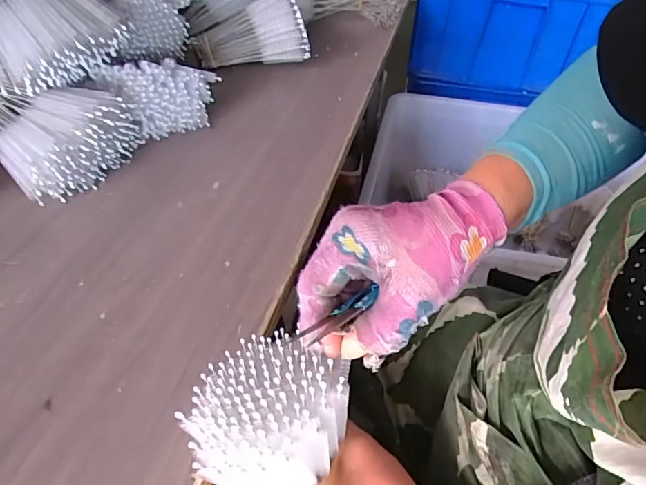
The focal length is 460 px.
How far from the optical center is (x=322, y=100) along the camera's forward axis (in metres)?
0.56

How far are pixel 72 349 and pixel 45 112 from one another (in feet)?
0.69

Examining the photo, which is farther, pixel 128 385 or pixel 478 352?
pixel 478 352

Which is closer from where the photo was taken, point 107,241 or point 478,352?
point 478,352

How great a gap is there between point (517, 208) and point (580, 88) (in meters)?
0.10

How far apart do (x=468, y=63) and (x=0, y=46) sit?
0.83m

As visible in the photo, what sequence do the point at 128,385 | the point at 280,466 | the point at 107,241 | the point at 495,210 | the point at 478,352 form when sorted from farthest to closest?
the point at 107,241 → the point at 478,352 → the point at 128,385 → the point at 495,210 → the point at 280,466

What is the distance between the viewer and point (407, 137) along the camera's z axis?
3.038 ft

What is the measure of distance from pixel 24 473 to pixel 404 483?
210 mm

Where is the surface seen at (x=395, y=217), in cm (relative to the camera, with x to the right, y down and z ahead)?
(4.2, -1.4, 25.6)

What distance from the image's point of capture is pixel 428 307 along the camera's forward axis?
9.75 inches

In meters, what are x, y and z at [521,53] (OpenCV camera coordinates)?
(0.412, -0.393, 0.908)

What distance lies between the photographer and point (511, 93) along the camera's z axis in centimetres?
96.8

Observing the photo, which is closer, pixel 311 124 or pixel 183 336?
pixel 183 336

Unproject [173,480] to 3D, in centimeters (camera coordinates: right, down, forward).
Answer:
(-8.0, 13.0, 26.7)

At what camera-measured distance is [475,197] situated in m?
0.26

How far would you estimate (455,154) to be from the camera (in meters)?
0.93

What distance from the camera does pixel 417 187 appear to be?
98.5 cm

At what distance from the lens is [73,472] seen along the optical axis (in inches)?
10.75

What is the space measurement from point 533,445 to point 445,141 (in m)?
0.75

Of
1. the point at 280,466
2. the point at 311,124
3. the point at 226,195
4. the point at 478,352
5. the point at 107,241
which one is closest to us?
the point at 280,466

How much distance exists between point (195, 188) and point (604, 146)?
1.131ft

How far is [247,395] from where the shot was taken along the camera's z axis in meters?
0.26
